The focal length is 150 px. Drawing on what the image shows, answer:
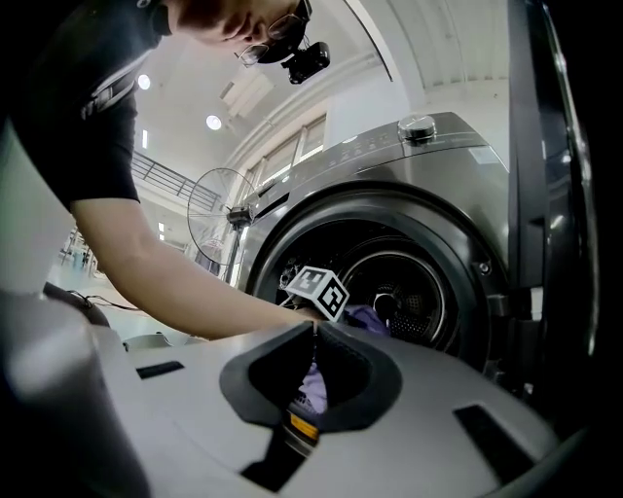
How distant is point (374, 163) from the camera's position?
21.1 centimetres

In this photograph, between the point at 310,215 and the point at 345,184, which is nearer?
the point at 345,184

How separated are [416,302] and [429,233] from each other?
485mm

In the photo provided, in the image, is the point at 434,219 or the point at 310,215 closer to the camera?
the point at 434,219

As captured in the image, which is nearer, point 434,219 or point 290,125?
point 434,219

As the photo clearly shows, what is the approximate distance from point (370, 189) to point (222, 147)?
5393 millimetres

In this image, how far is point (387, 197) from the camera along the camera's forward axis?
0.650 feet

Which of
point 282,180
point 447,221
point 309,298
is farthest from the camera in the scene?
point 282,180

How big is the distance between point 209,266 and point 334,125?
3.50 m

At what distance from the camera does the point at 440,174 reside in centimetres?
14.6

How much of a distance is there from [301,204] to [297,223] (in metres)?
0.04

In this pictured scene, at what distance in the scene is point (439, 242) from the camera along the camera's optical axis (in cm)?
14.3

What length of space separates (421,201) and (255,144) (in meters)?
4.92

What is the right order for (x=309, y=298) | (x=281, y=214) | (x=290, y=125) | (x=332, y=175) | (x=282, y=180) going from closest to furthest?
(x=309, y=298)
(x=332, y=175)
(x=281, y=214)
(x=282, y=180)
(x=290, y=125)

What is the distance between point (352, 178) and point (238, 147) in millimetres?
5121

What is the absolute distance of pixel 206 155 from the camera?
11.424 ft

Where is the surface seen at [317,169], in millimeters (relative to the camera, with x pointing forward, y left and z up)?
(296, -8, 173)

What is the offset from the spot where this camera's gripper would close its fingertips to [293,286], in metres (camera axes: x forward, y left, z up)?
(0.153, 0.030, -0.014)

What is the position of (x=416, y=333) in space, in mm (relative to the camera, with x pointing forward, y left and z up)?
(452, -391, -322)

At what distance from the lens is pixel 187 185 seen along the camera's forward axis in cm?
346.9

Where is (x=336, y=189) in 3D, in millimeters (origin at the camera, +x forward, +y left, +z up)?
(250, -40, 107)

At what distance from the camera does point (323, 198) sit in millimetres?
273

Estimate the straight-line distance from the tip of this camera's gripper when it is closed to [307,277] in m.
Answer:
0.15

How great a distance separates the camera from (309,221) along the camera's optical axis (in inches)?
11.46

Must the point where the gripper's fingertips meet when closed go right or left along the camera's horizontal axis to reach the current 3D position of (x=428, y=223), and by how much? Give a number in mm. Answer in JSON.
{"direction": "right", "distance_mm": 151}

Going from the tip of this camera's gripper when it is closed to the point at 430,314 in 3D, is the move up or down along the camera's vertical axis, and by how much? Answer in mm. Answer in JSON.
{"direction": "down", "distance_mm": 194}

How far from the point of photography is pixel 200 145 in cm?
317.9
